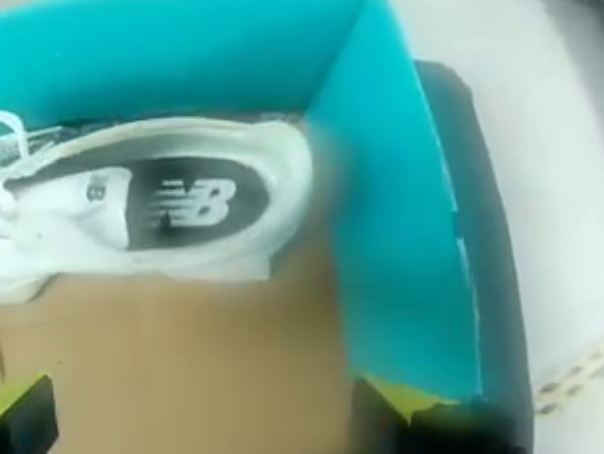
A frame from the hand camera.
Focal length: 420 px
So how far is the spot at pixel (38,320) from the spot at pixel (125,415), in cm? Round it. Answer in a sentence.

The straight-line distance between the spot at pixel (38,320) and the spot at pixel (125,415) is 9 centimetres.

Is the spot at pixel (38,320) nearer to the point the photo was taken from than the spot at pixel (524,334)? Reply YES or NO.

YES

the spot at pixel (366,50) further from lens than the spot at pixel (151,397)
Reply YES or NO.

NO

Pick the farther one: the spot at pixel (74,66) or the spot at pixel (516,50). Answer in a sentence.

Of the spot at pixel (74,66) and the spot at pixel (516,50), the camera is farther from the spot at pixel (516,50).

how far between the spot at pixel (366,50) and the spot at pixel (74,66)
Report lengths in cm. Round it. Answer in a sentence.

Going straight from the spot at pixel (366,50) to the spot at pixel (74,66) covers 16 centimetres.

